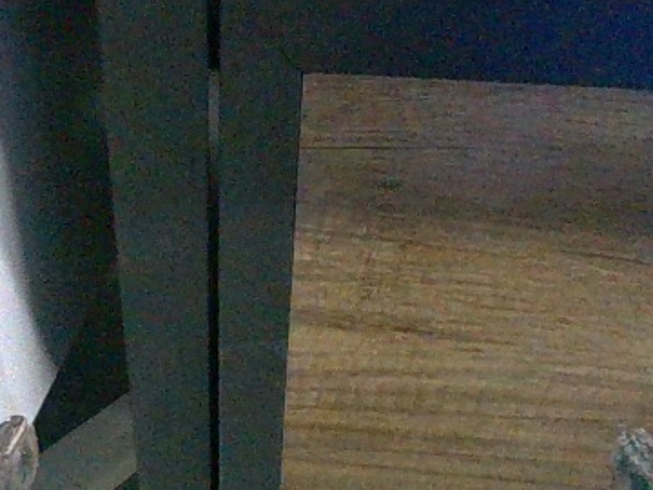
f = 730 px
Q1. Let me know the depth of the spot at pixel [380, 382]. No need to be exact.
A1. Depth: 31 cm.

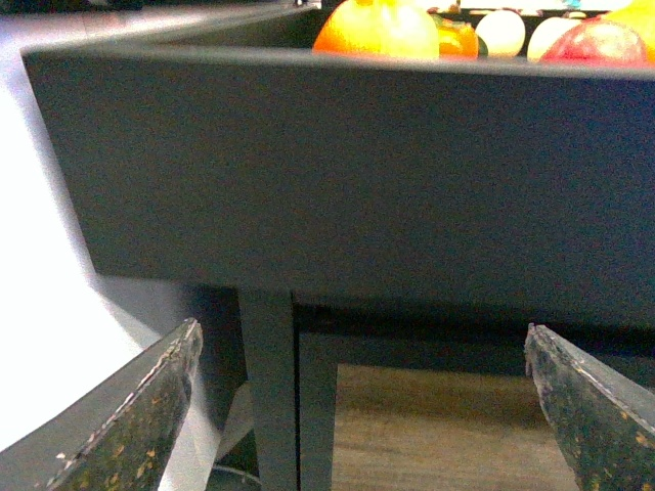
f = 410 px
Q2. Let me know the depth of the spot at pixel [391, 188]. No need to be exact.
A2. Depth: 20 cm.

